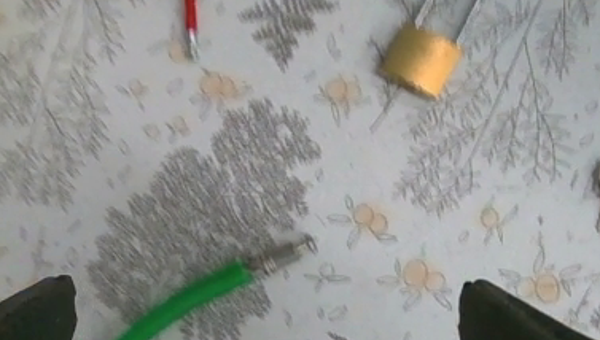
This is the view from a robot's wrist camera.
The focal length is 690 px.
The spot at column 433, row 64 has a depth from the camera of 31 centimetres.
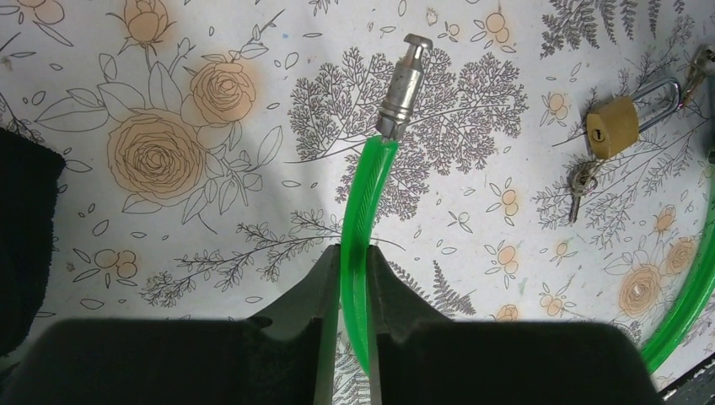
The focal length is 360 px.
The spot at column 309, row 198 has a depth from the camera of 18 centimetres.
